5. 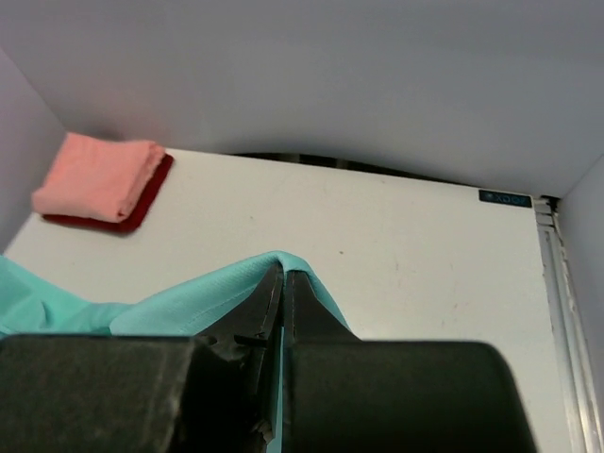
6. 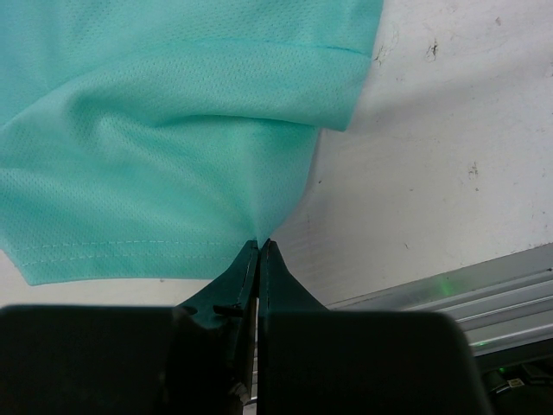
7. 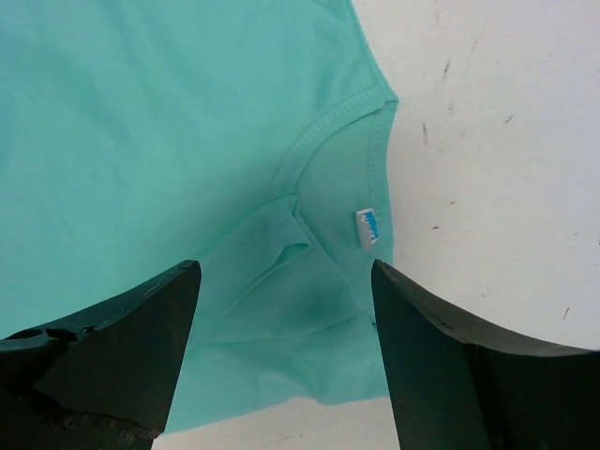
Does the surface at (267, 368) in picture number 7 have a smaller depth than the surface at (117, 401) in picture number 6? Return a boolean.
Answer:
false
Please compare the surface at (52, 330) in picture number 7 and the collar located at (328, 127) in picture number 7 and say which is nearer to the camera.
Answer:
surface at (52, 330) in picture number 7
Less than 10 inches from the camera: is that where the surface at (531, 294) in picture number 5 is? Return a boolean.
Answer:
false
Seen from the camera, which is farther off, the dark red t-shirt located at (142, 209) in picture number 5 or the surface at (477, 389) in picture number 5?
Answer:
dark red t-shirt located at (142, 209) in picture number 5
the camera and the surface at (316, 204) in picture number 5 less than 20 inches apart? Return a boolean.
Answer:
false
